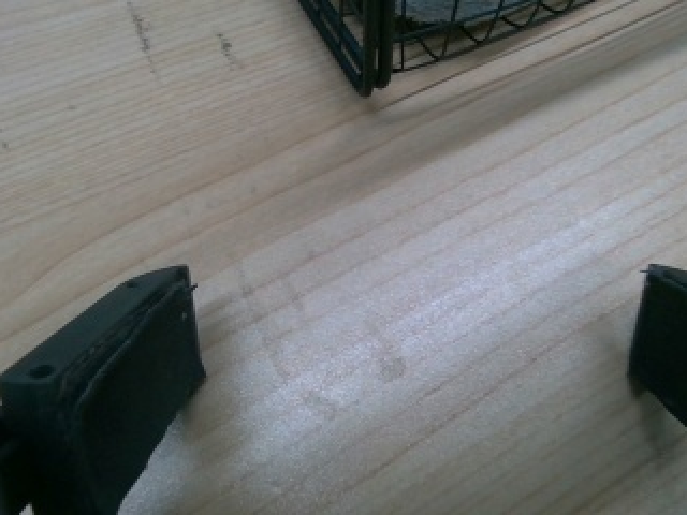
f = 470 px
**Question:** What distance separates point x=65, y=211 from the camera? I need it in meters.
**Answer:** It's roughly 0.118 meters from the lens.

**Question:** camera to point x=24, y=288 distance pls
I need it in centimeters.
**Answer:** 11.0 centimeters.

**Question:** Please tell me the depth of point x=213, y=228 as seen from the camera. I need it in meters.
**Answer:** 0.115 meters from the camera.

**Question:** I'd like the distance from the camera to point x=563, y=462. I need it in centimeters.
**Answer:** The camera is 9.0 centimeters from point x=563, y=462.

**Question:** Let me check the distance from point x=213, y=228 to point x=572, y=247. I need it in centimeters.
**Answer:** Estimated: 8.6 centimeters.

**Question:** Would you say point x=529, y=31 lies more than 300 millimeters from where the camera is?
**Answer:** Nope.

